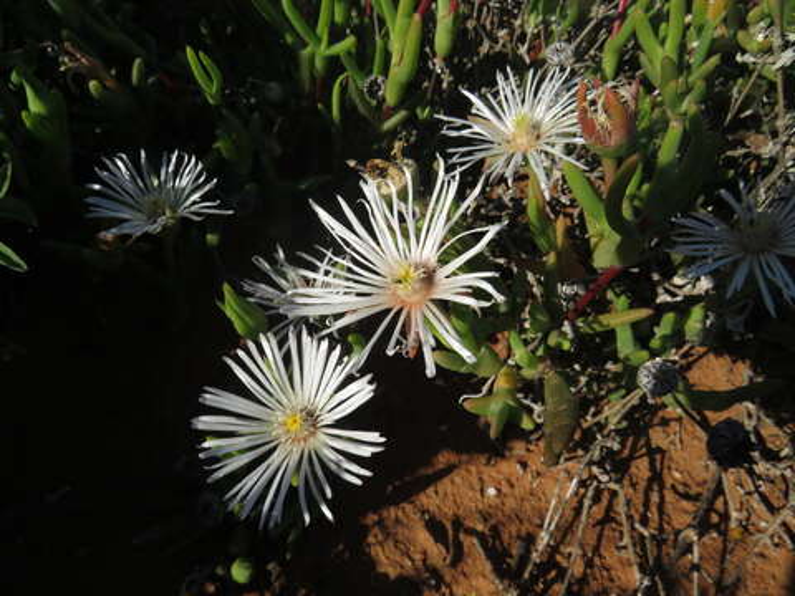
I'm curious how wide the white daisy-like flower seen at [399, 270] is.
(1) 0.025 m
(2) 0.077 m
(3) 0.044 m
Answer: 3
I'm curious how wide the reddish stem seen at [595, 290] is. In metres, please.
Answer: 0.002 m.
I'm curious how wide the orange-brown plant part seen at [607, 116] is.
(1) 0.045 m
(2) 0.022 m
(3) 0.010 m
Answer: 3
